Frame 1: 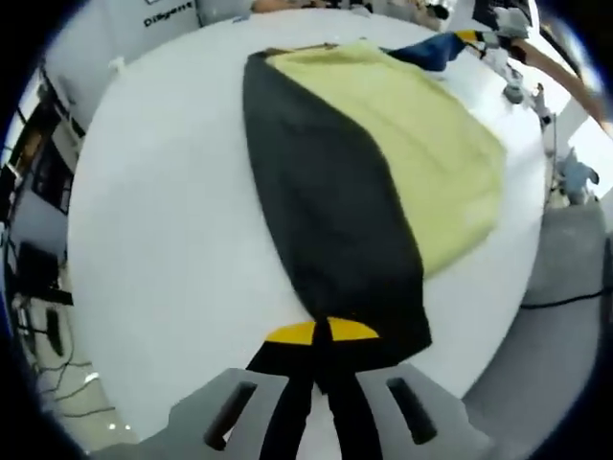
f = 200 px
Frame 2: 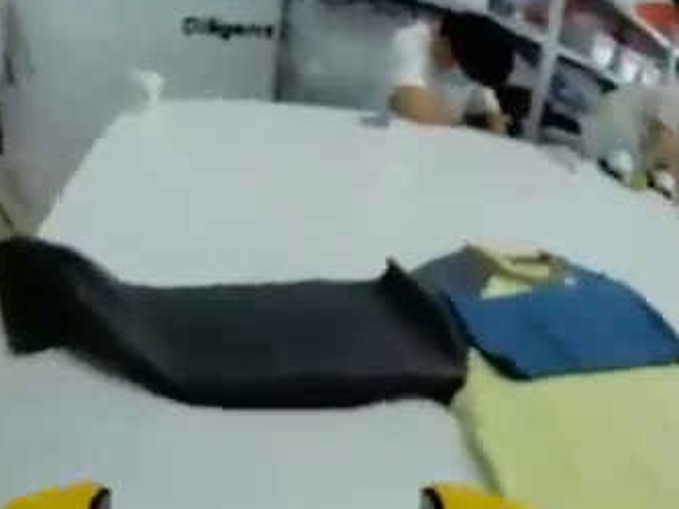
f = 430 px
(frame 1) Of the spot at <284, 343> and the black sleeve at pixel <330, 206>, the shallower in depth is the spot at <284, 343>.
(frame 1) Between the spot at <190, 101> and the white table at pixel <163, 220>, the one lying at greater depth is the spot at <190, 101>.
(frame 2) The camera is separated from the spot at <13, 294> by 215 millimetres.
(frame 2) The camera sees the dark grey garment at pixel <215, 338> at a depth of 248 millimetres.
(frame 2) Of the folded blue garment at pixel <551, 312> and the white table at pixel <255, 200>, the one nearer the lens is the folded blue garment.
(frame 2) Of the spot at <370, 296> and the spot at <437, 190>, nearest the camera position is the spot at <370, 296>.
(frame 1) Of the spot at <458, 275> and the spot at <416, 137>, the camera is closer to the spot at <458, 275>.
